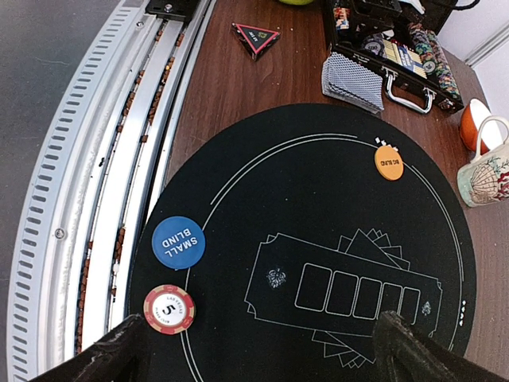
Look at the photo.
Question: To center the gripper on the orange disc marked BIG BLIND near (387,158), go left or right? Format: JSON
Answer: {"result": "right"}

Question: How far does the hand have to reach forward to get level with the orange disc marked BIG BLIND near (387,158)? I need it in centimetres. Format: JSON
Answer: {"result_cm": 25.3}

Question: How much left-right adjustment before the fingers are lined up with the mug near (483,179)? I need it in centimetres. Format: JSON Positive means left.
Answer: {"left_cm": -34.4}

